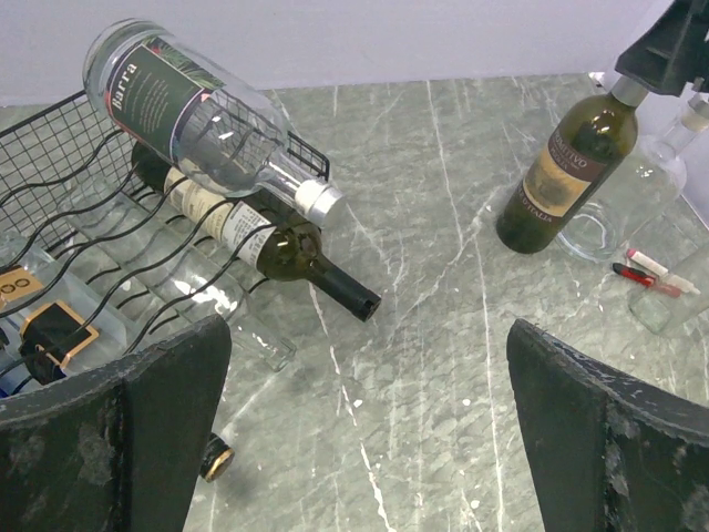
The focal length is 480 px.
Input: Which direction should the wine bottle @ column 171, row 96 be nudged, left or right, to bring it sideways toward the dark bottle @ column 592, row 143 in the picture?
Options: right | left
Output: right
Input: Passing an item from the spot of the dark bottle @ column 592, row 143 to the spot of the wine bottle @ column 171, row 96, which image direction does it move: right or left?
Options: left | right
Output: left
